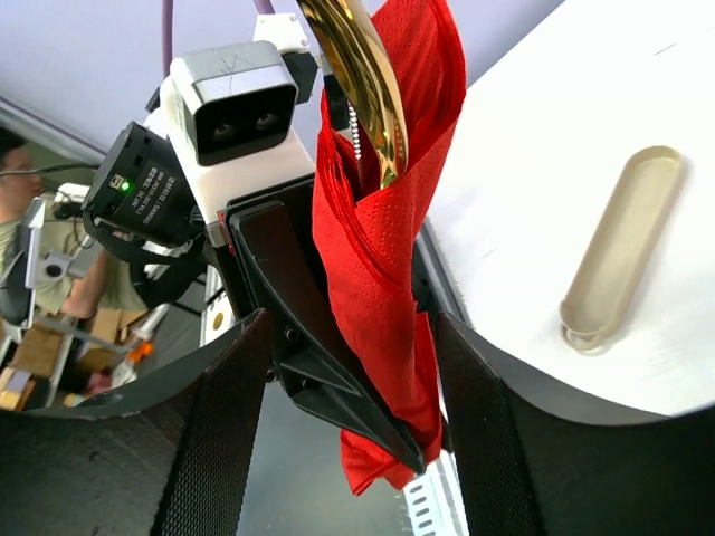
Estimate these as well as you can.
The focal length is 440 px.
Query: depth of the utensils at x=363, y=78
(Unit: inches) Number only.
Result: 4
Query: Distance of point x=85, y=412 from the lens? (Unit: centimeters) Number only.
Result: 6
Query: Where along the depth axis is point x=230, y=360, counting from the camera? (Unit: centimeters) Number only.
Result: 10
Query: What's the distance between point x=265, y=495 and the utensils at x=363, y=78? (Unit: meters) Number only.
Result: 0.66
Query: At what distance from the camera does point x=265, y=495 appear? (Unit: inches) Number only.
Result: 25
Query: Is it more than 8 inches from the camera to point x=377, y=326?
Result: No
